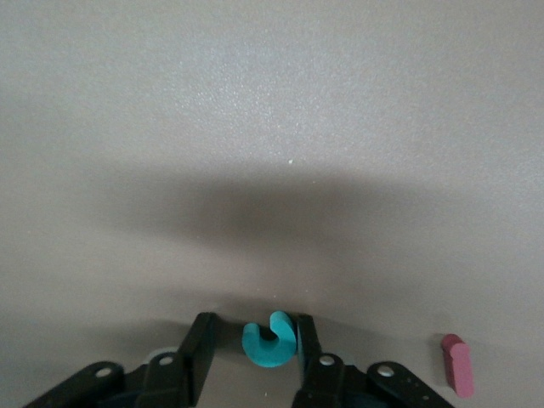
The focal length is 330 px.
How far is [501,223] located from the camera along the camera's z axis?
0.145 metres

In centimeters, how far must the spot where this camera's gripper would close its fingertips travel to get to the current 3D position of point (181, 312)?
3.7

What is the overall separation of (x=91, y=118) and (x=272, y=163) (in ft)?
0.261

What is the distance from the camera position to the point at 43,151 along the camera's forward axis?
0.466 feet

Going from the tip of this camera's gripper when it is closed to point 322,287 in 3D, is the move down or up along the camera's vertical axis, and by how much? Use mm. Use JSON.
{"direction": "up", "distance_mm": 26}

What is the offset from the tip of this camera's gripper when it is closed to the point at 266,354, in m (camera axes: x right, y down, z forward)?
(0.007, 0.004, -0.016)

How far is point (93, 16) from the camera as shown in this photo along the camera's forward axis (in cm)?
13.3

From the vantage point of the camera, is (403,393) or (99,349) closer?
(403,393)

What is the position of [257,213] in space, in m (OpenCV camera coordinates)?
(-0.007, 0.003, 0.145)

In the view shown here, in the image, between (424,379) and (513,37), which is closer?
(513,37)

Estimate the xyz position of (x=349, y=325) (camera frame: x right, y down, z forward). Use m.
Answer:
(0.035, 0.055, 0.154)

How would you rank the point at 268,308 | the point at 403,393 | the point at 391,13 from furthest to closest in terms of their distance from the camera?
the point at 268,308 > the point at 391,13 > the point at 403,393

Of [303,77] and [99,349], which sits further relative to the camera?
[99,349]

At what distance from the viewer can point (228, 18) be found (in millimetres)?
132

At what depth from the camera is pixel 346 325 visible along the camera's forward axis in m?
0.154

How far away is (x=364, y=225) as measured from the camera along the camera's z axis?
146 millimetres

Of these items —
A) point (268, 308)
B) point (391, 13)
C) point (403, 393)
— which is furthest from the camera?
point (268, 308)

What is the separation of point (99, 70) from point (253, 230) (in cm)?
9.3

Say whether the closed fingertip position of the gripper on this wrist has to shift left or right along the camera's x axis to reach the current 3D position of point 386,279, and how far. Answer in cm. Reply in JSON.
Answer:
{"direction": "right", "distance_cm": 6.1}

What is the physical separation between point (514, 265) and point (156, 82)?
0.580 feet

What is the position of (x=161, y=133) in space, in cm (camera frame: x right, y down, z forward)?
(-4.8, -3.2, 14.0)

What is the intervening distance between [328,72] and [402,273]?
0.094 m

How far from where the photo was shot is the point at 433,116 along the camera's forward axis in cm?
13.7

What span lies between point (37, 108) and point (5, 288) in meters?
0.085

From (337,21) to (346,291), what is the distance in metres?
0.115

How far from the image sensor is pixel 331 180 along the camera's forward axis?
14.2 centimetres

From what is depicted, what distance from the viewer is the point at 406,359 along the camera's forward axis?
0.156m
